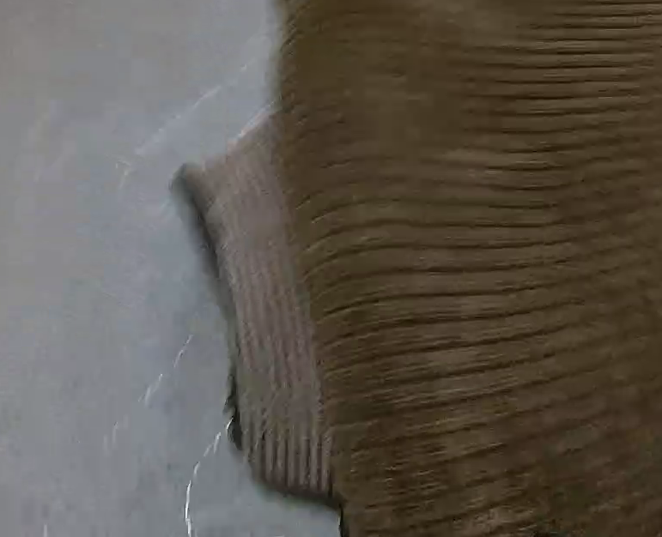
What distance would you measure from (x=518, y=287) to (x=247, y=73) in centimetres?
17.0

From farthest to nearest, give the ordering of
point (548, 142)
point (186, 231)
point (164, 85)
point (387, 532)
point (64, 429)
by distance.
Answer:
point (164, 85) > point (186, 231) > point (64, 429) > point (548, 142) > point (387, 532)

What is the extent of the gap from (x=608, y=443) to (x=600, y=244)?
4.4cm

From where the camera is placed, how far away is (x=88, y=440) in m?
0.168

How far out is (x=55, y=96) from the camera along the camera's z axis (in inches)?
10.07

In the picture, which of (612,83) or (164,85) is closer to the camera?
(612,83)

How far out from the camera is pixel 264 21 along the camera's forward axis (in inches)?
11.03

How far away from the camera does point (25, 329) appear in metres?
0.189

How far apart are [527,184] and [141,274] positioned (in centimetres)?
12.2

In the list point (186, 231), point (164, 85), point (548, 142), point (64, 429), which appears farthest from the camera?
point (164, 85)

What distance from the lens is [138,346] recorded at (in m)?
0.185

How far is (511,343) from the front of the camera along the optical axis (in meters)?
0.126

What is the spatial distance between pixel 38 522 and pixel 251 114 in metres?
0.160

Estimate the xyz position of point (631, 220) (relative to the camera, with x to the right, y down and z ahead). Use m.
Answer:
(0.068, -0.013, 0.138)

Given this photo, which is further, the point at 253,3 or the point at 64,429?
the point at 253,3

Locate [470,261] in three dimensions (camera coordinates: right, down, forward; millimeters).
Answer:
(28, -2, 129)

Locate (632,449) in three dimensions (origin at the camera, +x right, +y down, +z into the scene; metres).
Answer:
(0.066, 0.038, 0.127)

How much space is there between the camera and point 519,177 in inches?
5.40

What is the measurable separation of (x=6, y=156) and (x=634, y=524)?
0.252 m

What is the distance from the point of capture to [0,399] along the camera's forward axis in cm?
17.6

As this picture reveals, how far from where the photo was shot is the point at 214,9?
0.947ft

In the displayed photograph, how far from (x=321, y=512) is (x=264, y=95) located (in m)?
0.162
